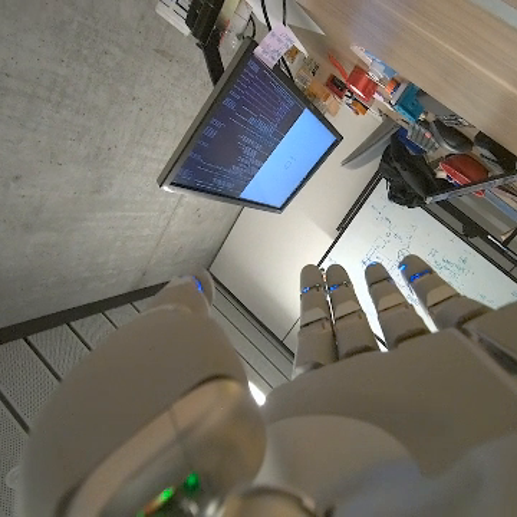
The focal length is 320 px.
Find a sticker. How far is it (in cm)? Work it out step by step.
Pixel: (279, 40)
Endpoints: (261, 59), (290, 30)
Size in the image = sqrt((290 - 261)^2 + (59 - 30)^2) = 41 px
True size ≈ 8.3 cm
Distance = focal length * true size / size in the image = 320 * 8.3 / 41 = 64.8 cm
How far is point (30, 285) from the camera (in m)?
1.417
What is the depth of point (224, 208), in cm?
237.2
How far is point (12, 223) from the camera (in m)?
1.176
